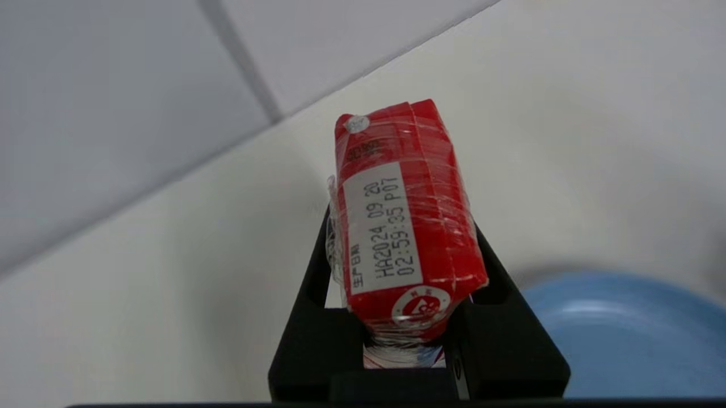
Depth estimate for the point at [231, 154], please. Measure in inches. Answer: 14.8 inches
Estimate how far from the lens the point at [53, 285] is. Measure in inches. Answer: 13.2 inches
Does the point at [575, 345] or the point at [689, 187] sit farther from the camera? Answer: the point at [689, 187]
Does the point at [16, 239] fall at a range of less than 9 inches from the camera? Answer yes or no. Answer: no
